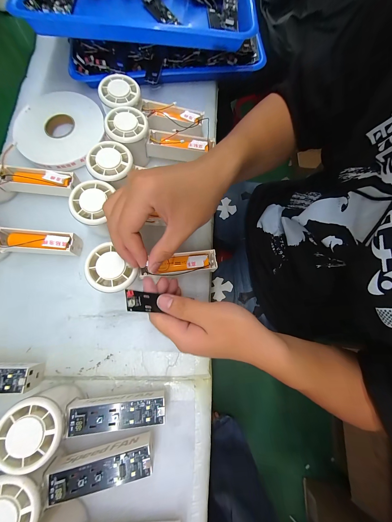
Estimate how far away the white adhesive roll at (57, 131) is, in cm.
32.4
